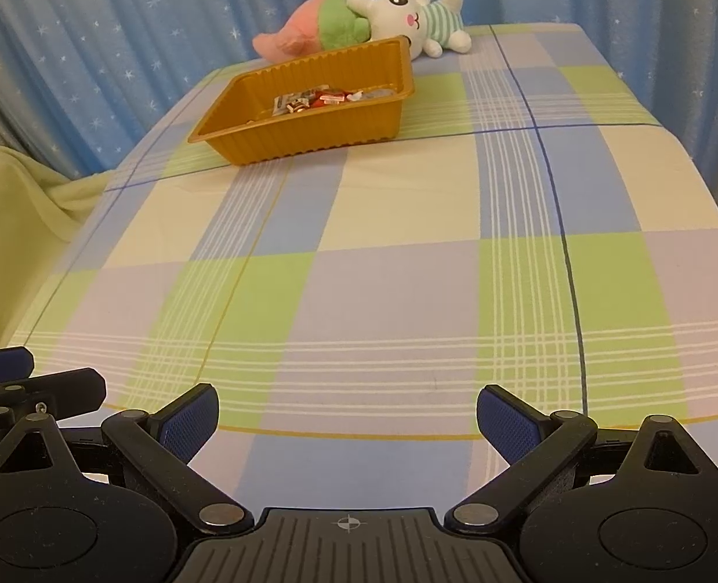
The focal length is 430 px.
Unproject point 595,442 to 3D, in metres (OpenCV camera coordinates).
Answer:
(0.052, 0.033, 0.081)

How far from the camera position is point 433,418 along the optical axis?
0.890ft

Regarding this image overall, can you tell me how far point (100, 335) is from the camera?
40.2 centimetres

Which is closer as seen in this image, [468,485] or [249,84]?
[468,485]

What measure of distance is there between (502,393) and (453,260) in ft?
0.79

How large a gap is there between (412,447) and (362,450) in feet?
0.11

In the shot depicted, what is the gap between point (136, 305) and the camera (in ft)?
1.36

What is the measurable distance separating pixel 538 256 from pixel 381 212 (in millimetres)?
156

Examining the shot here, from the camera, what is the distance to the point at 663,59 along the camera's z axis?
2.307ft

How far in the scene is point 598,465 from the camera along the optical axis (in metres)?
0.08

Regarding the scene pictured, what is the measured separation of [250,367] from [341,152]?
287 millimetres

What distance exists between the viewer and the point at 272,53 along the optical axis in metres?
0.69

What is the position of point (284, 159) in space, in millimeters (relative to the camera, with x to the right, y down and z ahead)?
(-92, -164, 518)

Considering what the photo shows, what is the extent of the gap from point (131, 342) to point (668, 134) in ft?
2.05

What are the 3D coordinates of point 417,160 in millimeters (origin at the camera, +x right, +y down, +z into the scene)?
(64, -141, 452)

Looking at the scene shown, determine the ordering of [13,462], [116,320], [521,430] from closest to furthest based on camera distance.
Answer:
1. [13,462]
2. [521,430]
3. [116,320]

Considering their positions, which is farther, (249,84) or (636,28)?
(636,28)

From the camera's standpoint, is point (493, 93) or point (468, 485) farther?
point (493, 93)

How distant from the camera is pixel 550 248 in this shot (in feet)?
1.09

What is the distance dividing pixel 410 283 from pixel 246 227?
0.660 feet

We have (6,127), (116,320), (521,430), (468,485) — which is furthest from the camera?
(6,127)

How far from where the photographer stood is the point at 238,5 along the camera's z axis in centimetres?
79.1

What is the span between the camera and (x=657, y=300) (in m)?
0.27
